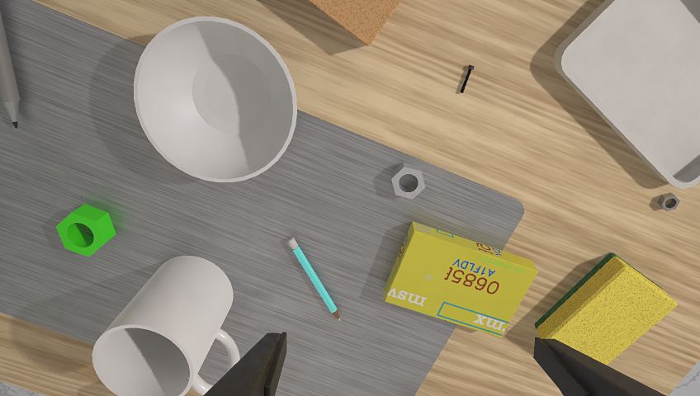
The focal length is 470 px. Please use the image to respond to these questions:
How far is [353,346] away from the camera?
1.546 ft

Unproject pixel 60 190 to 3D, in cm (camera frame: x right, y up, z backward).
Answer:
(-26.4, 0.6, -42.5)

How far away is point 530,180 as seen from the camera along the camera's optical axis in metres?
0.40

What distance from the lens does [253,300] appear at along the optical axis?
0.46 metres

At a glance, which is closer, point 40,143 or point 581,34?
point 581,34

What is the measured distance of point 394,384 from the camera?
0.49 m

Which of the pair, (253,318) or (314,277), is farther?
(253,318)

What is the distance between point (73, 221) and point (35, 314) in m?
0.14

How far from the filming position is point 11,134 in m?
0.41

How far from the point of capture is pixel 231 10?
0.36m

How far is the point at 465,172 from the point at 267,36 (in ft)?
0.65

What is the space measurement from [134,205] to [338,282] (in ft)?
0.66

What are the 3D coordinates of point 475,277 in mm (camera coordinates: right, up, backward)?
(110, -70, -410)

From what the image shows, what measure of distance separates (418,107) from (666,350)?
0.34 meters

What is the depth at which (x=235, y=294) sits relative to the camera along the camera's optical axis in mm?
456

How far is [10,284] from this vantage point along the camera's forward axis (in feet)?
1.53

